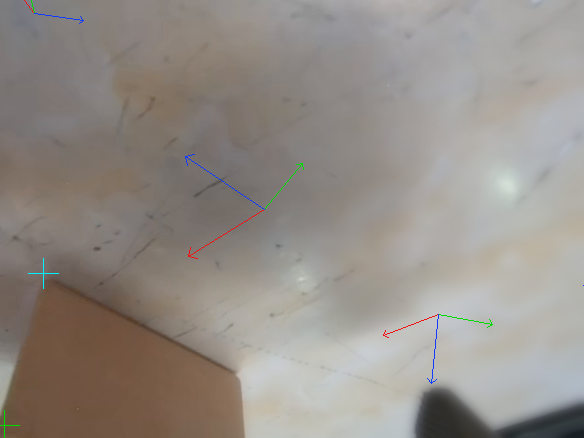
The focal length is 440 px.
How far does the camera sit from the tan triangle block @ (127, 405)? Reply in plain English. 8.9 centimeters.
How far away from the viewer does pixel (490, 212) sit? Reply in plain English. 9.8 centimeters.
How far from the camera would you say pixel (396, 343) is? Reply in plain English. The camera is 12.4 centimeters from pixel (396, 343).
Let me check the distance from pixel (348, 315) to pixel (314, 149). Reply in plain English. Close to 4.9 centimeters.
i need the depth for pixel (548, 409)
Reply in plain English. About 16.5 centimeters from the camera.
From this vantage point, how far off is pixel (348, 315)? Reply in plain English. That's 11.3 centimeters.
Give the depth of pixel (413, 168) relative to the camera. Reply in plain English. Its depth is about 8.6 centimeters.
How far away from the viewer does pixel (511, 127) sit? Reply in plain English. Around 8.3 centimeters.
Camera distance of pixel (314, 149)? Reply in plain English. It's about 7.8 centimeters away.
